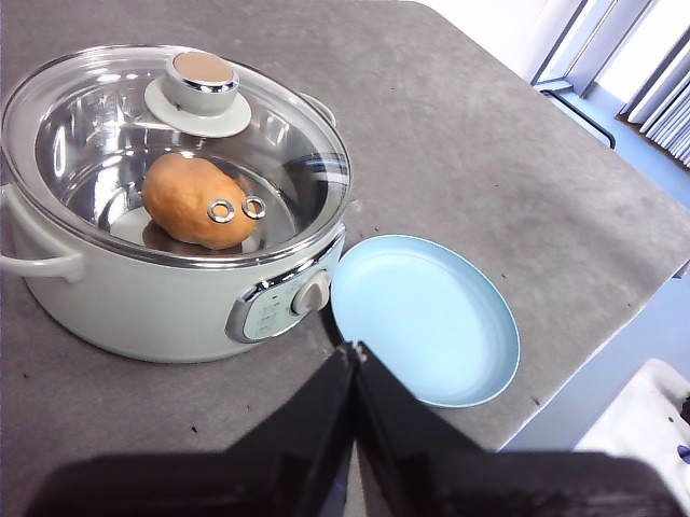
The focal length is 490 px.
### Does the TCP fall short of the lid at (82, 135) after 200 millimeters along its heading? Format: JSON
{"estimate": true}

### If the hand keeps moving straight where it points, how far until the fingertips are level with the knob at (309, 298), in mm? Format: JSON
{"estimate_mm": 220}

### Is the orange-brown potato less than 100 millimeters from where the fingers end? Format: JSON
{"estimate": false}

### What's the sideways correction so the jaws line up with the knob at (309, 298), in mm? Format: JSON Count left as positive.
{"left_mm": 32}

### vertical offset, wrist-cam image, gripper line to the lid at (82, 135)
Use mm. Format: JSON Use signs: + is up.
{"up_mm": 29}

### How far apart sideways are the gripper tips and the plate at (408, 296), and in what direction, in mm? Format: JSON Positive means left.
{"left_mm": -57}

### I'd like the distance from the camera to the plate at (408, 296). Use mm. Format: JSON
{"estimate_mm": 508}

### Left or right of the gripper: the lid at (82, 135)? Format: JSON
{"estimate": "left"}

